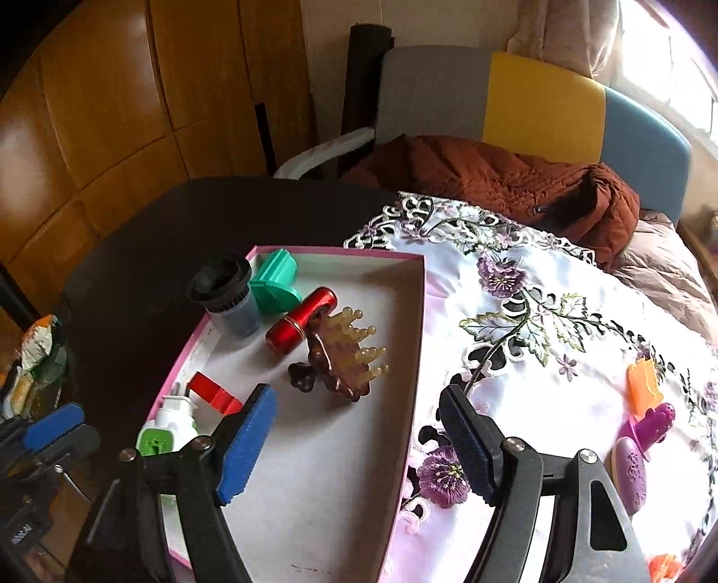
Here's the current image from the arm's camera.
### What's the straight distance from point (242, 209) over to the cup located at (229, 295), in centimeters? No need to be exact. Leave out the unit.
31

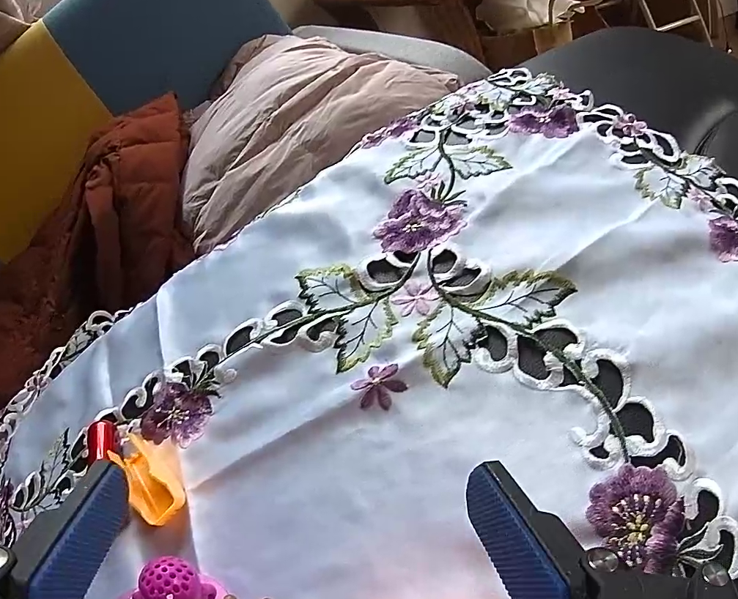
### What's the straight distance from the car located at (99, 436) over to the flowered white tablecloth located at (447, 469), in centimeters? No need to be exact. Leave out the unit.
23

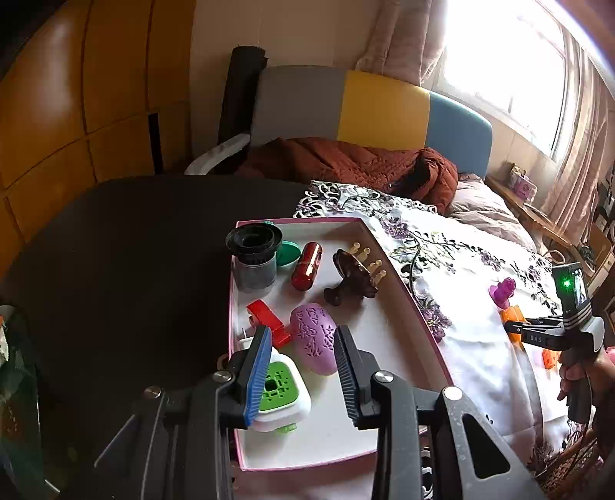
### What's the straight distance from the brown massage comb located at (354, 277) over to the rust blanket located at (346, 165), in centimeters? No need to be exact. Leave out the unit.
59

